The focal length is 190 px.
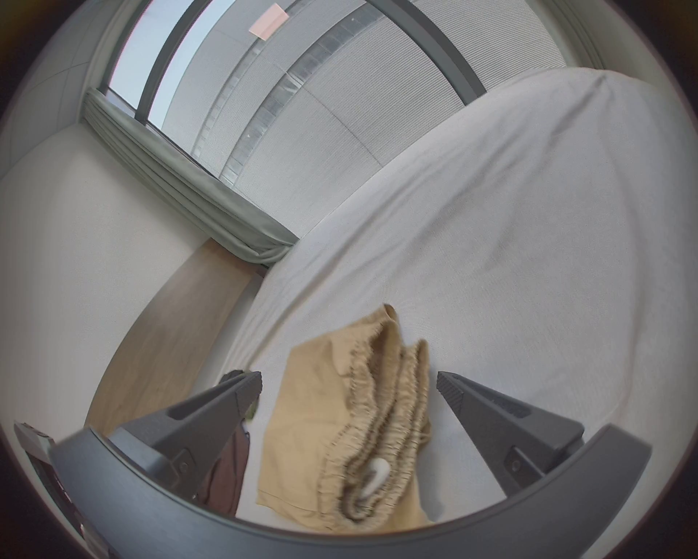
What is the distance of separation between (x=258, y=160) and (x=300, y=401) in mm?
1194

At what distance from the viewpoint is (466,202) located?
0.243 meters

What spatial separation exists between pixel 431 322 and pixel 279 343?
382 mm

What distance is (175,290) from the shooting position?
78.1 cm

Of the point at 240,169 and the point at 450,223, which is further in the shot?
the point at 240,169

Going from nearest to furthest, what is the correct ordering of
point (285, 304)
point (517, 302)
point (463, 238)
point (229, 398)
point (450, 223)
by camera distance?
point (229, 398) → point (517, 302) → point (463, 238) → point (450, 223) → point (285, 304)

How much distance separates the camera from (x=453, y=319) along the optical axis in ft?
0.554

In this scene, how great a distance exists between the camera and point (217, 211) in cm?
96.5

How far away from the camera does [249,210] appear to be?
3.354ft

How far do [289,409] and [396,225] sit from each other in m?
0.358

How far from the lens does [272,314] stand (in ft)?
1.996

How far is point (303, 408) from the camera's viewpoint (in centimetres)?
20.0

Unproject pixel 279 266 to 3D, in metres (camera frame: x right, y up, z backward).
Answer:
(-0.409, 0.081, -1.078)

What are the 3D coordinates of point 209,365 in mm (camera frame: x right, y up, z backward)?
(-700, -431, -772)

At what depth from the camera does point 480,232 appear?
0.648 ft

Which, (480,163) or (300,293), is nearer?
(480,163)

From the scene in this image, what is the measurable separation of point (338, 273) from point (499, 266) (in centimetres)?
31.4

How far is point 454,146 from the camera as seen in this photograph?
0.392 meters

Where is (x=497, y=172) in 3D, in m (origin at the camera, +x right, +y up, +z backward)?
(0.235, 0.170, -0.224)

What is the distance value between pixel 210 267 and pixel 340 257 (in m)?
0.969

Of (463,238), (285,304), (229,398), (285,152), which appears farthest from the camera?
(285,152)

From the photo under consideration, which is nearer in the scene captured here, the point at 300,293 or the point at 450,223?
the point at 450,223

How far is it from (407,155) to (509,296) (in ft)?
2.341
